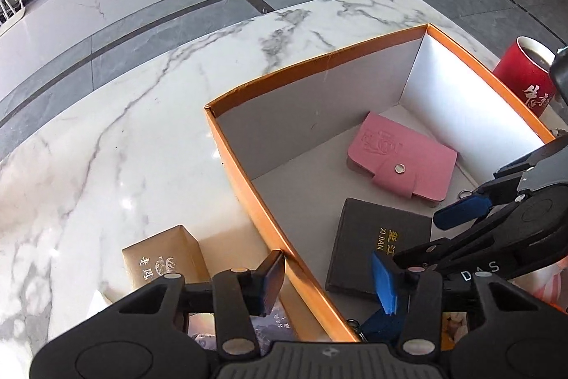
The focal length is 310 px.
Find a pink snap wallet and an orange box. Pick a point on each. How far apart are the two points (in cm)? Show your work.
Pink snap wallet: pixel (400, 160), depth ≈ 28.3 cm
Orange box: pixel (316, 66), depth ≈ 20.9 cm
Difference in the image plane ≈ 9.9 cm
Depth difference = 28.3 - 20.9 = 7.4 cm
Distance = √(difference in the image plane² + depth difference²) = √(9.9² + 7.4²) = 12.4 cm
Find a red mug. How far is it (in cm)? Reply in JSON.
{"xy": [526, 74], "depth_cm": 30.6}
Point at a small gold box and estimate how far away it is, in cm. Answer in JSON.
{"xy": [164, 259], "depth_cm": 19.7}
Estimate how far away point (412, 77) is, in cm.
30.1
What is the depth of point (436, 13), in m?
0.479
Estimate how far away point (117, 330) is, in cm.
5.5
